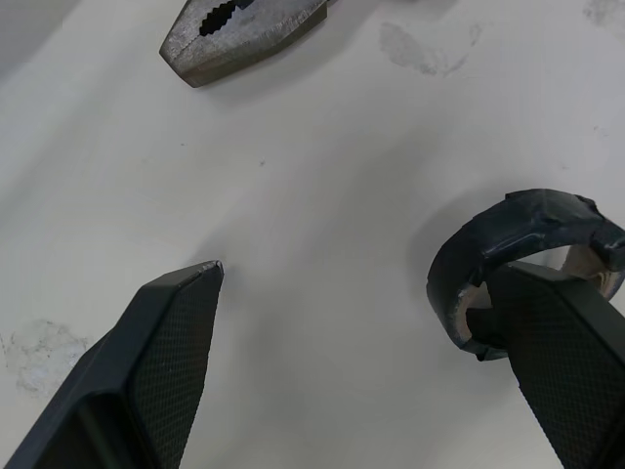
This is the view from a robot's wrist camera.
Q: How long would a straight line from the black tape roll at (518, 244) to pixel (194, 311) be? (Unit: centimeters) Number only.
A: 7.0
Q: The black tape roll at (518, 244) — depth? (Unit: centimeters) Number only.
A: 8.2
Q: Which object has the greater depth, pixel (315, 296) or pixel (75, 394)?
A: pixel (315, 296)
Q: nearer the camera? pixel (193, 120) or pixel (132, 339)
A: pixel (132, 339)
